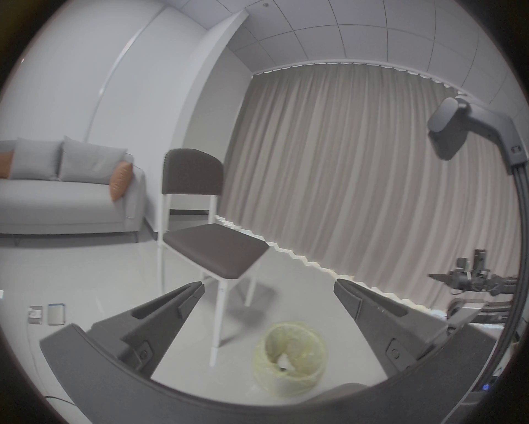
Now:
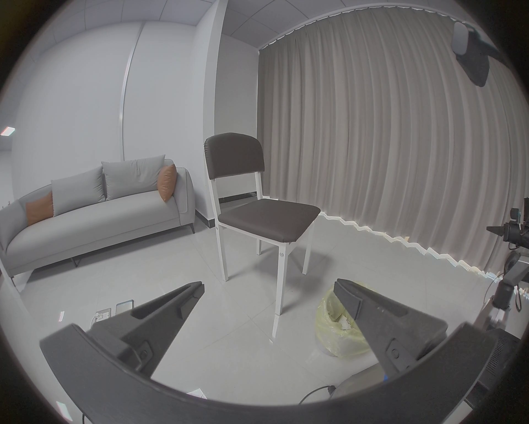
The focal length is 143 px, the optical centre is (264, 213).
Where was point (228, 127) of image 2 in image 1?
[196, 142]
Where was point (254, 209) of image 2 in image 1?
[202, 235]
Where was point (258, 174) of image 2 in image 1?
[214, 197]
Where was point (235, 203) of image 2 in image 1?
[186, 219]
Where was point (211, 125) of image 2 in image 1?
[181, 134]
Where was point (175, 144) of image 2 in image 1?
[142, 141]
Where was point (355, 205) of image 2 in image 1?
[305, 242]
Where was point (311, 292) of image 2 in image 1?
[253, 326]
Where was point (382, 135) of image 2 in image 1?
[341, 181]
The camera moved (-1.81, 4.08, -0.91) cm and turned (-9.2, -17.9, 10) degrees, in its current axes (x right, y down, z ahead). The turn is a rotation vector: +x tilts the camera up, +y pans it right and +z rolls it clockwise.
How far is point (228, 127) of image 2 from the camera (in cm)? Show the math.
In image 1: (196, 142)
Lens distortion: too large to triangulate
Depth by eye ~ 194.8 cm
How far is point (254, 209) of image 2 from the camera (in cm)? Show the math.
In image 1: (202, 235)
Lens distortion: small
Corrected for the turn = (202, 235) rotated by (9.2, 17.9, -10) degrees = (253, 217)
Disparity in y = 217 - 209 = 8 px, too small to triangulate
Depth by eye ~ 66.6 cm
